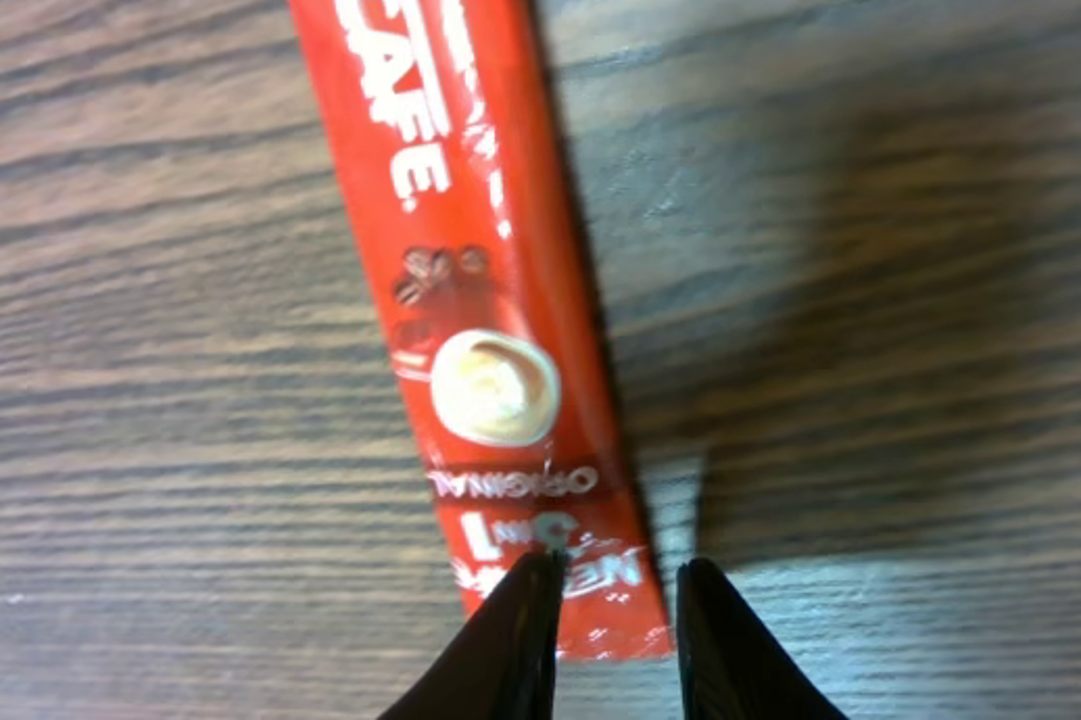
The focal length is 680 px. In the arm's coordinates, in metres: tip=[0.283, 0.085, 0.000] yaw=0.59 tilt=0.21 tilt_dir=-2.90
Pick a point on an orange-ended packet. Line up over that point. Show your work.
Orange-ended packet: pixel (416, 34)
Going straight down, the gripper lands at: (628, 566)
Offset right in the picture ~ -0.024 m
Offset up in the picture ~ 0.072 m
Picture right, in the arm's axes = (cos(yaw), sin(yaw)) = (cos(0.59), sin(0.59)) = (0.831, 0.556)
Picture up, in the arm's axes = (-sin(yaw), cos(yaw)) = (-0.556, 0.831)
Move = offset right * picture right + offset up * picture up = -0.024 * (0.831, 0.556) + 0.072 * (-0.556, 0.831) = (-0.060, 0.046) m
Goal = tip + move = (0.283, 0.085) + (-0.060, 0.046) = (0.223, 0.131) m
Length of the move = sqrt((-0.060)**2 + 0.046**2) = 0.076 m
Already lined up (within 0.02 m)? 0.076 >= 0.02, so no
